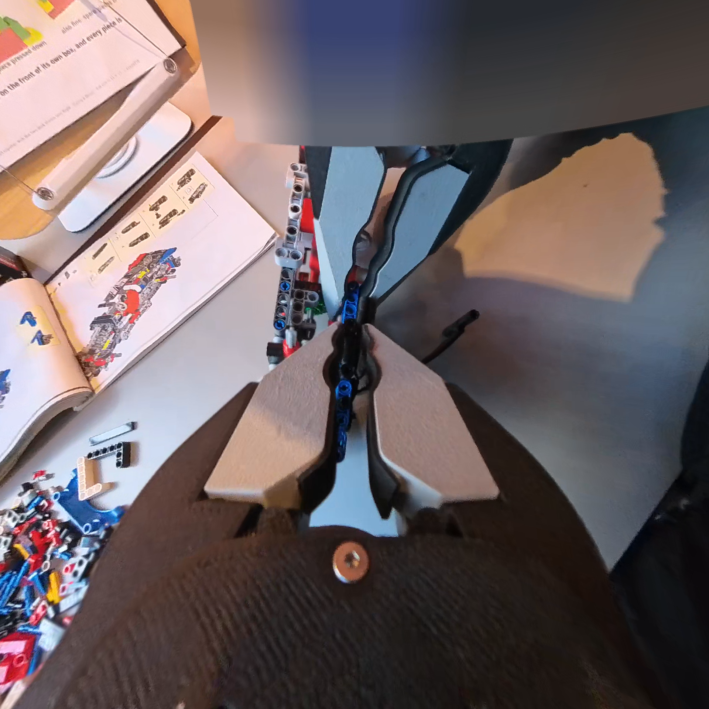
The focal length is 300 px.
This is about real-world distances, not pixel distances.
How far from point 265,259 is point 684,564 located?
0.369m

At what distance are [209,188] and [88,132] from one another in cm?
12.1

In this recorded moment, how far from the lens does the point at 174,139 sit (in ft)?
1.325

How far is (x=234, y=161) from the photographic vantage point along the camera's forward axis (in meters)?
0.366

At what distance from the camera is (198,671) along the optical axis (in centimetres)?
3.9

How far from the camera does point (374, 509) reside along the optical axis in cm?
21.2

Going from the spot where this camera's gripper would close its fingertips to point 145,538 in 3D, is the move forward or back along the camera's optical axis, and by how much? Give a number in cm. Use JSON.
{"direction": "back", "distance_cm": 9.6}

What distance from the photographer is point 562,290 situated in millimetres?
227

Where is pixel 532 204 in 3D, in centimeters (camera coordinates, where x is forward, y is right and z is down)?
(25.4, 15.2, -12.8)

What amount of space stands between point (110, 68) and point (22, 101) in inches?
3.47

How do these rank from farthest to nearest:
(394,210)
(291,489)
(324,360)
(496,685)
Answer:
(394,210) → (324,360) → (291,489) → (496,685)

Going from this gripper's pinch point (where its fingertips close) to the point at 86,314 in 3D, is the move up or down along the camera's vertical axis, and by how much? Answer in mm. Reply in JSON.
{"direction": "up", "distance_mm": 30}

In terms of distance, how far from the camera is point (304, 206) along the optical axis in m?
0.177

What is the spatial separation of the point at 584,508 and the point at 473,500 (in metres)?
0.180

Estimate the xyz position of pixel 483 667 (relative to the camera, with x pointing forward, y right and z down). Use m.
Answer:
(0.040, 0.017, 0.042)

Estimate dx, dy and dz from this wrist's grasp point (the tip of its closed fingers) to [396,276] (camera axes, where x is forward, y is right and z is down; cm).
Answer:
(1.4, 2.3, -2.9)

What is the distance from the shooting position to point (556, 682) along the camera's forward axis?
0.039 meters

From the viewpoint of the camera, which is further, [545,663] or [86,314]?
[86,314]

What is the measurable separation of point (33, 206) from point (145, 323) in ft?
0.556

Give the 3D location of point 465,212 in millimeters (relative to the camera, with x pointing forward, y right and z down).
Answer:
(149, 56, -71)

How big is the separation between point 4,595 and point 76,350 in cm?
22.0

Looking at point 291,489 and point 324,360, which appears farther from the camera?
point 324,360

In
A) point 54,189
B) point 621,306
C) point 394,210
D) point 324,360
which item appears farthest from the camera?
point 54,189

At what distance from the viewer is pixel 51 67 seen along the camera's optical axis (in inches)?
11.35

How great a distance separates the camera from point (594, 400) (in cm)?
20.0

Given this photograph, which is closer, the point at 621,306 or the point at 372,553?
the point at 372,553

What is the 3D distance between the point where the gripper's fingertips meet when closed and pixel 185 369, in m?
0.215
